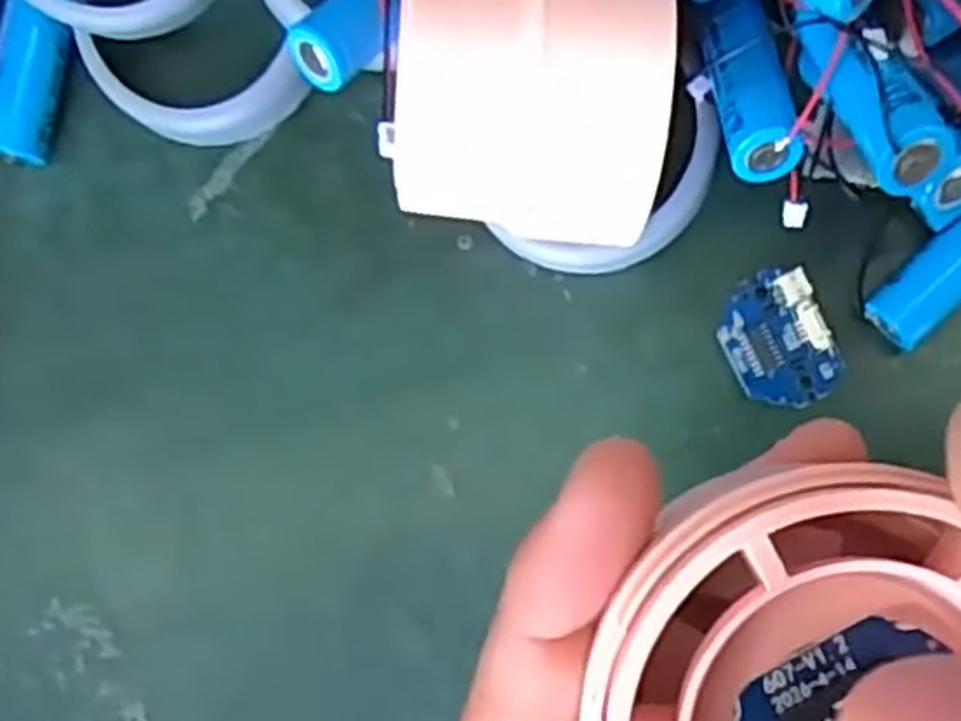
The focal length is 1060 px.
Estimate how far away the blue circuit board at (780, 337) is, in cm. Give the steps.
Opposite edges: (751, 277), (804, 408)
Physical span ≈ 3.1 cm
Span in pixels = sqrt((804 - 751)^2 + (408 - 277)^2) = 141 px
Distance from the camera = focal length * physical span / span in pixels = 1060 * 3.1 / 141 = 23.3 cm
